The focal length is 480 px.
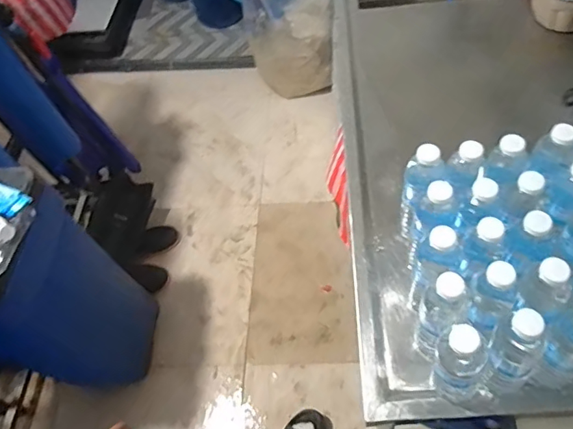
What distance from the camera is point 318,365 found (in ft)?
5.013

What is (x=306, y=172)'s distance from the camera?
185.9 cm

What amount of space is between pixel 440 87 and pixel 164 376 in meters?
1.230

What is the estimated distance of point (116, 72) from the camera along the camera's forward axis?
7.401 feet

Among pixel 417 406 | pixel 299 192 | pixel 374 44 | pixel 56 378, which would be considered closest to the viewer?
pixel 417 406

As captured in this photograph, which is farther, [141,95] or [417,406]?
[141,95]

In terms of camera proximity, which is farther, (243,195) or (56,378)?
(243,195)

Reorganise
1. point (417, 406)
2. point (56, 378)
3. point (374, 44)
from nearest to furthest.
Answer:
1. point (417, 406)
2. point (374, 44)
3. point (56, 378)

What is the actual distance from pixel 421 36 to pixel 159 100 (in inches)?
53.68

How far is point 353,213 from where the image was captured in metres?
0.836

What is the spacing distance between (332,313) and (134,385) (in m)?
0.675

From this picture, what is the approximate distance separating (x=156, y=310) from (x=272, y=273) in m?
0.405

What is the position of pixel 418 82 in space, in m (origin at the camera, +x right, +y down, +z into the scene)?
(0.299, -0.301, 1.051)

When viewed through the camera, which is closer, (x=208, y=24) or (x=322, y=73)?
(x=322, y=73)

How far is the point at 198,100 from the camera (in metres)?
2.115

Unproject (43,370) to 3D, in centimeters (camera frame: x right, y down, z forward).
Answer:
(-73.4, 46.9, 160.5)

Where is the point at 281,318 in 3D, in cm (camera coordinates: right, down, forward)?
(-1.1, 34.5, 166.6)

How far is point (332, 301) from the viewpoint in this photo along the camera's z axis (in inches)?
64.76

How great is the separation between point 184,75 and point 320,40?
742 mm

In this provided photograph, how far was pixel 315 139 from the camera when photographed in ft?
6.254

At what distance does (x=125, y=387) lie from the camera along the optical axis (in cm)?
167.7

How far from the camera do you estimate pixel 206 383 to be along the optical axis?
5.210 feet

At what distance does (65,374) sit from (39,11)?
1502mm
